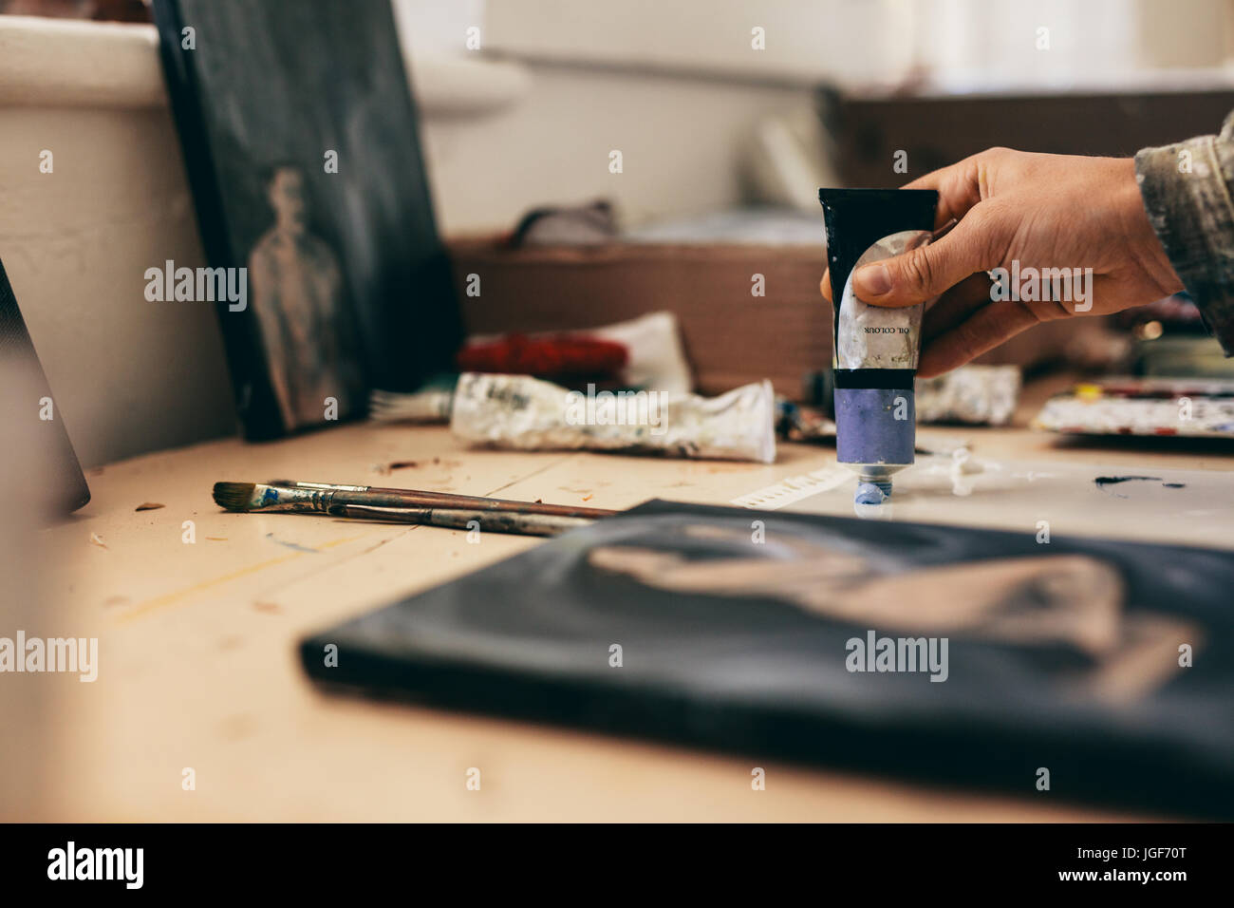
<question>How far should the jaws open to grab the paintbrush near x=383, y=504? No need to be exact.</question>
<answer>around 13 mm</answer>
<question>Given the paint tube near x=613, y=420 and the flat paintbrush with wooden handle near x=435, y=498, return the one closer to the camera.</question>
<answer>the flat paintbrush with wooden handle</answer>
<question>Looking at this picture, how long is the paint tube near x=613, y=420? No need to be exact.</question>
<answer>around 170 mm</answer>
